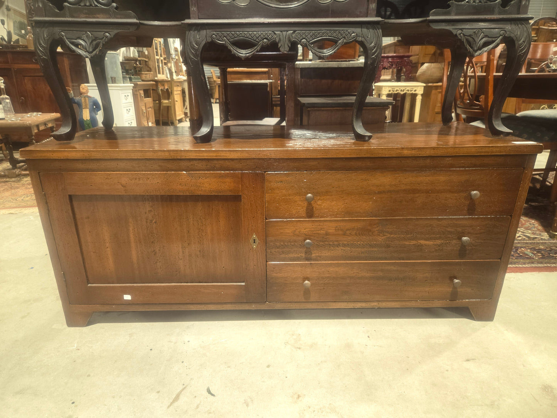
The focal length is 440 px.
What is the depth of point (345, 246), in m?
1.36
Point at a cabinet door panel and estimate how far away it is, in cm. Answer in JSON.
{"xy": [159, 236], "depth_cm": 134.9}
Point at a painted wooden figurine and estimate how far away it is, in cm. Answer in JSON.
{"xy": [86, 107], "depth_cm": 302.5}
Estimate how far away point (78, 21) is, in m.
1.23
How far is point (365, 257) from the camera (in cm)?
137.7
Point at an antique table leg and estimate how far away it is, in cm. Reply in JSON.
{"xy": [369, 75], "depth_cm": 130.3}
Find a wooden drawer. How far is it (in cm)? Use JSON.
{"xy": [392, 192], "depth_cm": 129.9}
